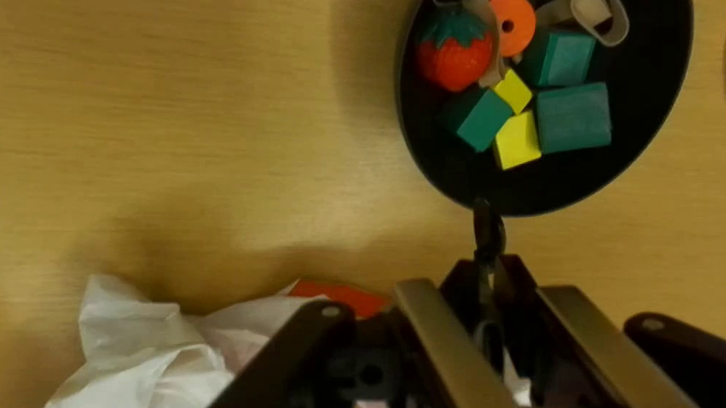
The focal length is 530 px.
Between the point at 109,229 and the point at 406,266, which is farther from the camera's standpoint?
the point at 406,266

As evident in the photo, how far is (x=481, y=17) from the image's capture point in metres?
0.290

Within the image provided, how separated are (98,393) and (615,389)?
0.286 m

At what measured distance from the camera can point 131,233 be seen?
34.4cm

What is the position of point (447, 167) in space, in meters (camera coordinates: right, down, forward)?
(0.053, -0.023, 0.326)

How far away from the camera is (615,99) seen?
1.082ft

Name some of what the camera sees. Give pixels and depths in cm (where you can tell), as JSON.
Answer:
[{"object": "toy strawberry", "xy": [454, 63], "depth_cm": 29.2}, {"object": "orange ring", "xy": [523, 28]}]

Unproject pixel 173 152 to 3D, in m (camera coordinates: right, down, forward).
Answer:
(-0.114, -0.031, 0.326)

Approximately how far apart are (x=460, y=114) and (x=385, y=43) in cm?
6.2

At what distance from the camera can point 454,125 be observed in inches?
12.33

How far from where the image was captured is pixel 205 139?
0.326m

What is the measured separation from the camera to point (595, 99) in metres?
0.307

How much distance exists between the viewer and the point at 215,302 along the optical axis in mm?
380

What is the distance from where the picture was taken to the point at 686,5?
0.275 metres

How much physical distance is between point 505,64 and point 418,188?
10.1 centimetres

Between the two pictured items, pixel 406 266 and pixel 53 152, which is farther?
pixel 406 266

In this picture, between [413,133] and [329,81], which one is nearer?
[413,133]

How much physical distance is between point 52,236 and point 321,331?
288 mm
